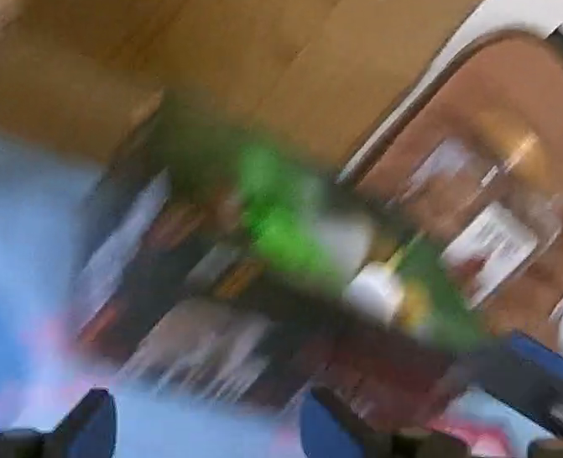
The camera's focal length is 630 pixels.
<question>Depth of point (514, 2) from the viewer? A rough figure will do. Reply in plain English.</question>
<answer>Roughly 44 centimeters from the viewpoint.</answer>
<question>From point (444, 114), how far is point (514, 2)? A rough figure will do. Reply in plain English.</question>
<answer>That's roughly 11 centimeters.</answer>
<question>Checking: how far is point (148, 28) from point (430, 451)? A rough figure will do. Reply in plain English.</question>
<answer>Straight line: 35 centimeters.</answer>
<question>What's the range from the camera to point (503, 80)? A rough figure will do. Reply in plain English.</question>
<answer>I'd say 47 centimeters.</answer>
